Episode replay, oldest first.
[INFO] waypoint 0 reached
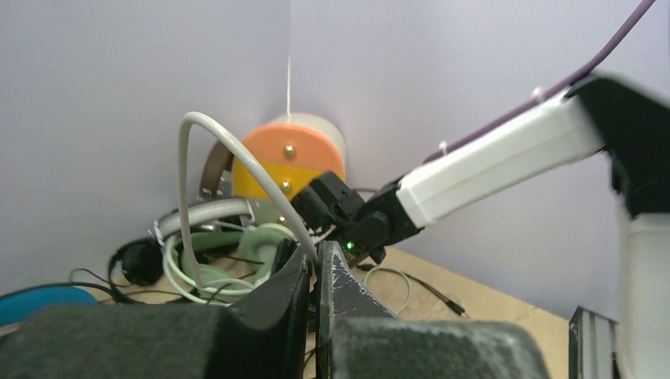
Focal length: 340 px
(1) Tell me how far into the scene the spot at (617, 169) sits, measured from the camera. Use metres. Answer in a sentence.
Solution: The estimated depth of the spot at (617, 169) from the camera is 0.260 metres.
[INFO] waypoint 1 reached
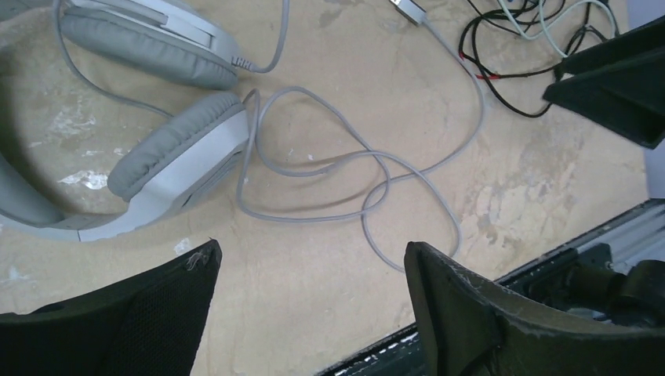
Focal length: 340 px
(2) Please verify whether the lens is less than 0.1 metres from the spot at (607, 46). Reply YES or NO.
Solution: NO.
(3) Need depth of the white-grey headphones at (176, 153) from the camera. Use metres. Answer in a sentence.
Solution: The white-grey headphones at (176, 153) is at a depth of 0.219 metres.
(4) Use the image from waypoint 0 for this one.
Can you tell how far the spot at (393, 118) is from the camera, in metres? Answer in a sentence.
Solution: The spot at (393, 118) is at a depth of 0.728 metres.
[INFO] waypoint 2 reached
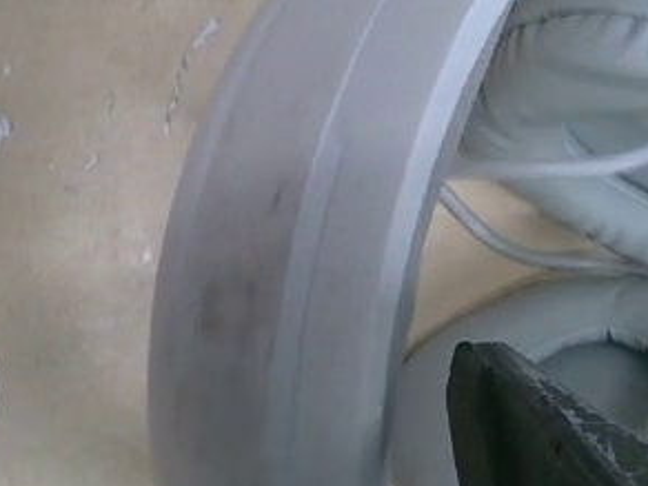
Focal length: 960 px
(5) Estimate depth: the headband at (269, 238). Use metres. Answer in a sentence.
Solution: In this image, the depth of the headband at (269, 238) is roughly 0.136 metres.
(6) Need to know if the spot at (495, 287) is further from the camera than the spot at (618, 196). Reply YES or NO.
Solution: YES.
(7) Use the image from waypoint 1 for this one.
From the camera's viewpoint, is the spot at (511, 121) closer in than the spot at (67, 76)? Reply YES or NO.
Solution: NO.
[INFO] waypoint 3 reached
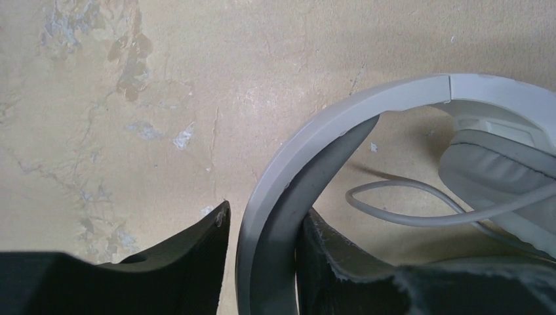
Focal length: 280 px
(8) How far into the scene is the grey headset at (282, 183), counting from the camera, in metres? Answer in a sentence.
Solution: From where the picture was taken, the grey headset at (282, 183) is about 0.104 metres away.
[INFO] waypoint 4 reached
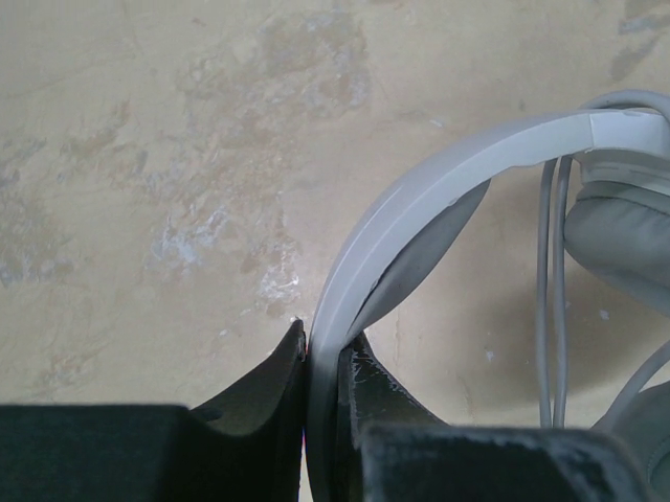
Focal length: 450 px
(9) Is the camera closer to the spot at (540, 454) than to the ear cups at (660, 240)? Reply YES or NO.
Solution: YES.
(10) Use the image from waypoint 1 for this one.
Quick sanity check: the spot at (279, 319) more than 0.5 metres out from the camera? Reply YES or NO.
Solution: NO.
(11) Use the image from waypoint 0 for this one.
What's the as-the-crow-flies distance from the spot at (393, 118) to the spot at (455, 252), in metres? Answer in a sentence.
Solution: The vector from the spot at (393, 118) to the spot at (455, 252) has a length of 0.321 metres.
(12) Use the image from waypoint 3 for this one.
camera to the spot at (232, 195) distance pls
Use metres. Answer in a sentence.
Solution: The spot at (232, 195) has a depth from the camera of 0.240 metres.
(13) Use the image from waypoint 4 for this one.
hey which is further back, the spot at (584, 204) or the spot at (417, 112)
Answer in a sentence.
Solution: Of the spot at (584, 204) and the spot at (417, 112), the camera is farther from the spot at (417, 112).
